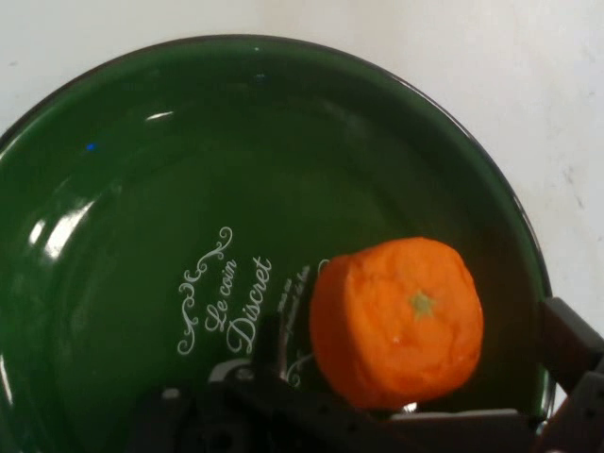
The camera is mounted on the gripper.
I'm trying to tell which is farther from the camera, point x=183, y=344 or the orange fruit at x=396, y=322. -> point x=183, y=344
